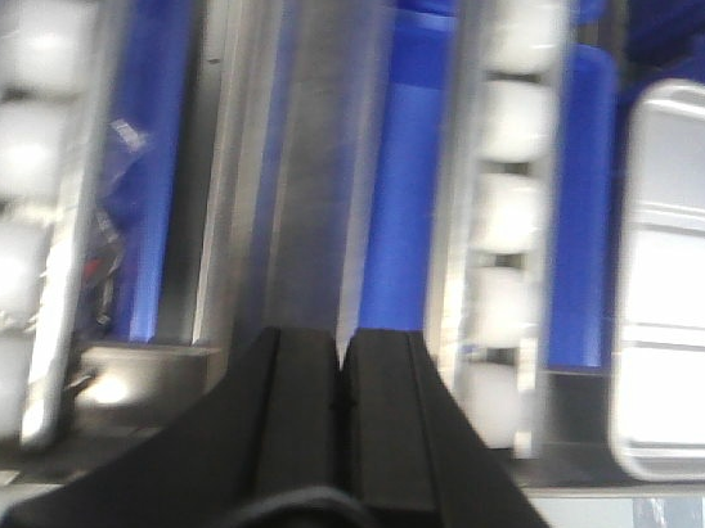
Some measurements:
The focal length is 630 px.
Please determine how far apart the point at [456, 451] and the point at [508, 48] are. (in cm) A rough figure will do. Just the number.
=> 20
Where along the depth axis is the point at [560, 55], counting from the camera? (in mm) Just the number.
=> 246
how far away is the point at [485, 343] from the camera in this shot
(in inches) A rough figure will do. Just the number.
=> 9
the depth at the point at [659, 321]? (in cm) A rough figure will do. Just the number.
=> 26
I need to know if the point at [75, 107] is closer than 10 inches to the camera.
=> Yes.
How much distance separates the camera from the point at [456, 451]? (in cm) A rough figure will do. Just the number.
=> 8
